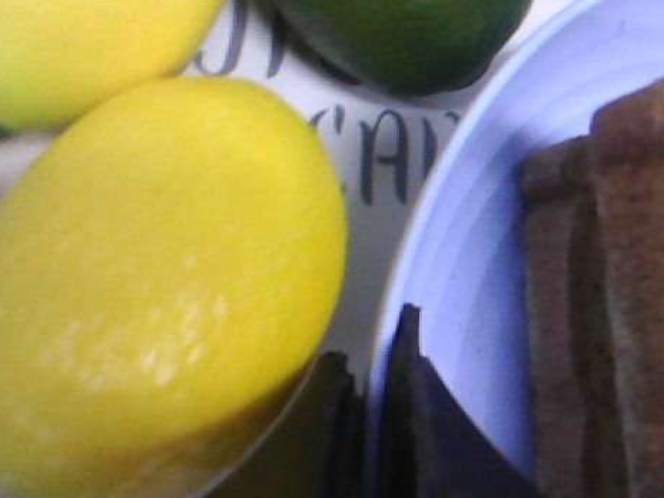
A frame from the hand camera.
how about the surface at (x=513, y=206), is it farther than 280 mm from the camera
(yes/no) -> no
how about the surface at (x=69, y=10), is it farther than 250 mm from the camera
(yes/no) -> no
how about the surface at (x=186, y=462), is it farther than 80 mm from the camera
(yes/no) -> yes
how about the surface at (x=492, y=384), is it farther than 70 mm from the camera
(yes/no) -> yes
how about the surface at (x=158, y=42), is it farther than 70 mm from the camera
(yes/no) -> yes
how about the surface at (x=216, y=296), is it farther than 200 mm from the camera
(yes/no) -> no
